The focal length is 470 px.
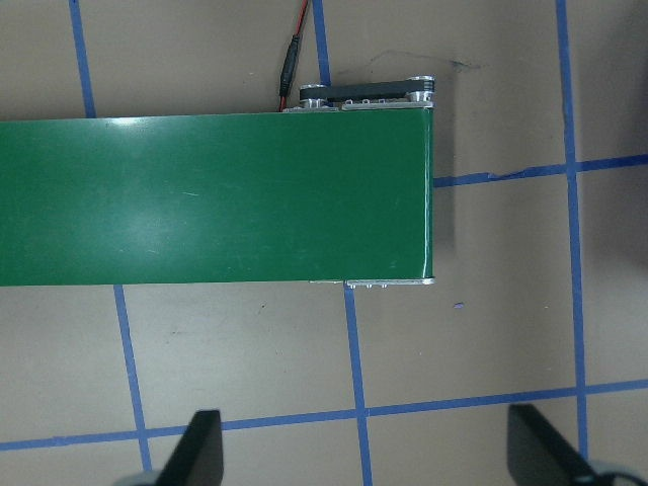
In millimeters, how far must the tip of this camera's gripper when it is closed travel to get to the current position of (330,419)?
383

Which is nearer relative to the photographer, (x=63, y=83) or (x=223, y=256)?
(x=223, y=256)

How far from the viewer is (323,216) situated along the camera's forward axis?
1.371 ft

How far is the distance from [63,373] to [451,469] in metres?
0.444

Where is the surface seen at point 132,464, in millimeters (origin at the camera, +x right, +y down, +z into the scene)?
(-224, 254, 527)

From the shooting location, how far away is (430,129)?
0.409 metres

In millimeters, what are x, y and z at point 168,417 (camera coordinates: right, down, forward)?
(-180, 198, 519)

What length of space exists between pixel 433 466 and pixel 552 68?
44.1 cm

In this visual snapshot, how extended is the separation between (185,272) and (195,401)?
17.5 centimetres

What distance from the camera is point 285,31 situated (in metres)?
0.466

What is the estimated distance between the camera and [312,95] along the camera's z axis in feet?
1.412

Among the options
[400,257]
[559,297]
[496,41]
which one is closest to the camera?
[400,257]

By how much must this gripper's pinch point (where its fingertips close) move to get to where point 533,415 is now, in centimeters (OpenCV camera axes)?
(4.8, -0.9, -2.5)

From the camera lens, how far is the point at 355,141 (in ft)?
1.343

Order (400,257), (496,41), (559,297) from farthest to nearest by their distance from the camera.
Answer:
(559,297)
(496,41)
(400,257)

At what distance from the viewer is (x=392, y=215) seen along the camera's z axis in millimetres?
417

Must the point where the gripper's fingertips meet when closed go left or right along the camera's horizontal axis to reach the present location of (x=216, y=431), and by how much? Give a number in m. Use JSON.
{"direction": "left", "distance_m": 0.044}

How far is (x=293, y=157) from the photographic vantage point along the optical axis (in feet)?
1.354

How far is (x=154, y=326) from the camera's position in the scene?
19.93 inches

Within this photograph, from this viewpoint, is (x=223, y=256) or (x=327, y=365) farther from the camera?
(x=327, y=365)

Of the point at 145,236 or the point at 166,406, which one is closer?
the point at 145,236

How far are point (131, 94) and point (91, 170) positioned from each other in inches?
4.07

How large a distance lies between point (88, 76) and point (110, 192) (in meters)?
0.143

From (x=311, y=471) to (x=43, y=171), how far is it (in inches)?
16.28

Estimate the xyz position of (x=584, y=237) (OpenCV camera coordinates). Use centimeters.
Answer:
(26.5, -0.3, 48.7)

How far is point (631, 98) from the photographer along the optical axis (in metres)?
0.468

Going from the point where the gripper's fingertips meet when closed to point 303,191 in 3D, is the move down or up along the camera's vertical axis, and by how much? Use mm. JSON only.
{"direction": "up", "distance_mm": 103}
